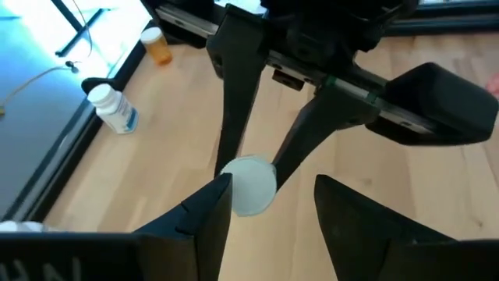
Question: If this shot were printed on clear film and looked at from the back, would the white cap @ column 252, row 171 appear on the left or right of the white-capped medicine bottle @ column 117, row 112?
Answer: left

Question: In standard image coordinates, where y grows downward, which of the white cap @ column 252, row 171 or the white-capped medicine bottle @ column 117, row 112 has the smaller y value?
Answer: the white-capped medicine bottle

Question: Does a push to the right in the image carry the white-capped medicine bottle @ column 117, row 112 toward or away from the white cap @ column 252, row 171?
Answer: toward

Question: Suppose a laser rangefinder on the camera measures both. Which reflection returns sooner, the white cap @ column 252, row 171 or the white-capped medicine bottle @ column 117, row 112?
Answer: the white cap

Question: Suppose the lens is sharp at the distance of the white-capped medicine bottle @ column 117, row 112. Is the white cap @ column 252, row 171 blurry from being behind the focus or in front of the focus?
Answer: in front of the focus

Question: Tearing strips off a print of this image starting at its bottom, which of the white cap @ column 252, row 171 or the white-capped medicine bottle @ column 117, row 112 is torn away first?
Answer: the white cap

